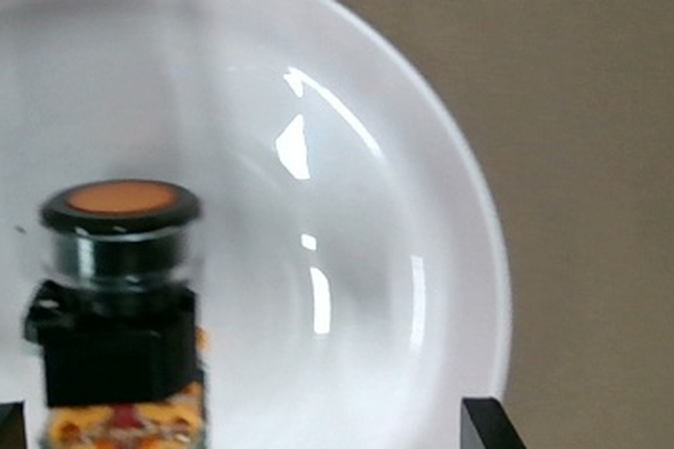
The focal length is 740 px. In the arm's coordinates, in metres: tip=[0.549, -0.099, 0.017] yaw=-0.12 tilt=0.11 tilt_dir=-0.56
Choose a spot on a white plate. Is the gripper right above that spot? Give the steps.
White plate: pixel (14, 67)
Where the gripper would land: (238, 366)
Error right in the image ≈ -0.050 m
Error up in the image ≈ 0.077 m
Image right, in the arm's axes = (cos(yaw), sin(yaw)) = (cos(-0.12), sin(-0.12)) = (0.993, -0.120)
Image up, in the arm's axes = (-sin(yaw), cos(yaw)) = (0.120, 0.993)
Move = error right * image right + error up * image up = -0.050 * (0.993, -0.120) + 0.077 * (0.120, 0.993) = (-0.040, 0.082) m
Target = tip + move = (0.549, -0.099) + (-0.040, 0.082) = (0.509, -0.017) m
Length of the move = sqrt((-0.040)^2 + 0.082^2) = 0.091 m
Lined up (within 0.02 m)? 0.091 >= 0.02, so no
